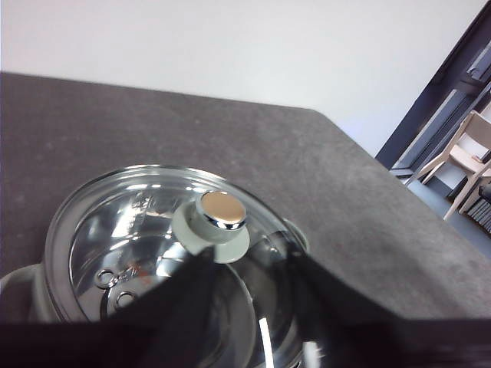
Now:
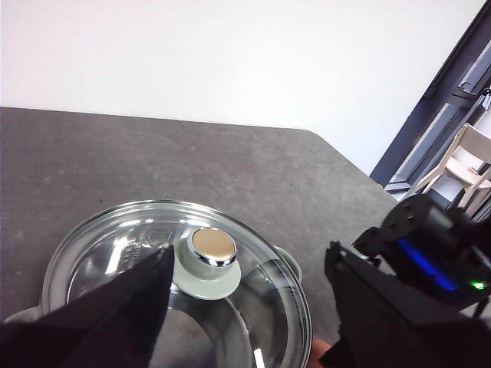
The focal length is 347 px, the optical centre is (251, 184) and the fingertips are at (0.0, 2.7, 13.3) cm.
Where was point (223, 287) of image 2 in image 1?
[231, 252]
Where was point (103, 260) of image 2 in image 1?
[108, 223]
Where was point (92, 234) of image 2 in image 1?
[96, 195]
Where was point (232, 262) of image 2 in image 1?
[241, 227]
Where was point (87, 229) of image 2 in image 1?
[91, 190]
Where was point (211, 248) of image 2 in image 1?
[220, 210]
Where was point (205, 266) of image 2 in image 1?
[213, 228]
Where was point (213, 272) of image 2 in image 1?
[221, 235]
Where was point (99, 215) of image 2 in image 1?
[103, 176]
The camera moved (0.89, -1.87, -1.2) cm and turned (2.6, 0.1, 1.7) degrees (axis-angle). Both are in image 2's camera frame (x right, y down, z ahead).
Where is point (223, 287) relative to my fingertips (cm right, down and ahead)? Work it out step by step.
Same point in image 1: (231, 252)
Lens distortion: small
Corrected for the turn = (231, 252) rotated by (-2.6, -0.1, -1.7) degrees = (232, 269)
Parallax in y = 269 - 287 = -18 px
Pixels from centre = 269 - 184 = 85 px
Depth = (focal length * move down - pixels from centre * move ahead) / parallax = (347 * (-1.87) - 85 * (-1.2)) / (-18) = (-648.89 - (-102)) / (-18) = -546.89 / (-18) = 30.4 cm
Right of the camera = (x - centre x) * depth / focal length = (223 - 251) * 30.4 / 347 = -2.5 cm
Down from the camera = (y - centre y) * depth / focal length = (287 - 184) * 30.4 / 347 = 9.0 cm
Offset = (right, down, depth) - fingertips = (-2.5, 9.0, 30.4) - (0.0, 2.7, 13.3) = (-2.5, 6.3, 17.1) cm
If I closed now, would that point be between the fingertips? no
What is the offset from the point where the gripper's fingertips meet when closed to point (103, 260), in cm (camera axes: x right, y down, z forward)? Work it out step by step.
Same point in image 1: (108, 223)
Lens distortion: small
Corrected for the turn = (108, 223) rotated by (-2.6, -0.1, -1.7) degrees = (108, 243)
Parallax in y = 243 - 260 = -17 px
Pixels from centre = 243 - 184 = 59 px
Depth = (focal length * move down - pixels from centre * move ahead) / parallax = (347 * (-1.87) - 59 * (-1.2)) / (-17) = (-648.89 - (-70.8)) / (-17) = -578.09 / (-17) = 34.0 cm
Right of the camera = (x - centre x) * depth / focal length = (103 - 251) * 34.0 / 347 = -14.5 cm
Down from the camera = (y - centre y) * depth / focal length = (260 - 184) * 34.0 / 347 = 7.4 cm
Offset = (right, down, depth) - fingertips = (-14.5, 7.4, 34.0) - (0.0, 2.7, 13.3) = (-14.5, 4.7, 20.7) cm
If I closed now, would that point be between the fingertips? no
